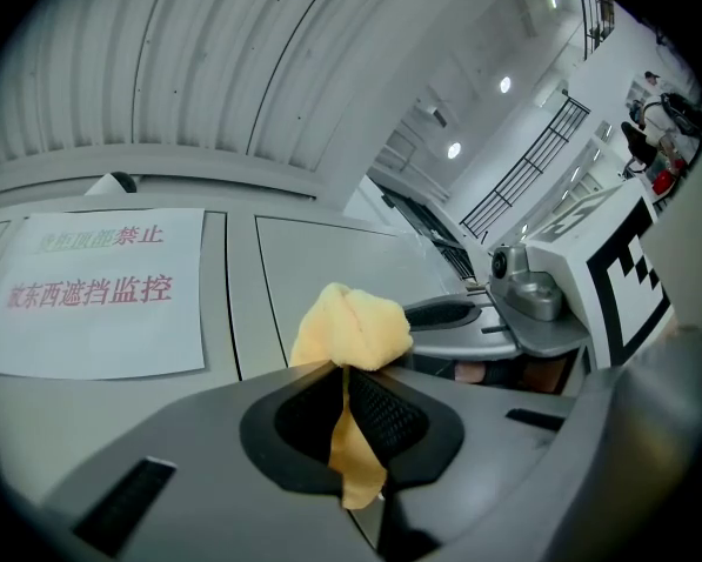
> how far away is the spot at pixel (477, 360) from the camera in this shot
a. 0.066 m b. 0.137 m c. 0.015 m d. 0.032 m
a.
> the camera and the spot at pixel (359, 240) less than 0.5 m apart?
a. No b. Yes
b.
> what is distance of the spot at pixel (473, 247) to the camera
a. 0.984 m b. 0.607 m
a.
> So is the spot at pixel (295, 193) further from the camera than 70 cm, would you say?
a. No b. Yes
b.
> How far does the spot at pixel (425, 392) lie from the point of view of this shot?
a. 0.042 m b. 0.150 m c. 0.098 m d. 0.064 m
d.
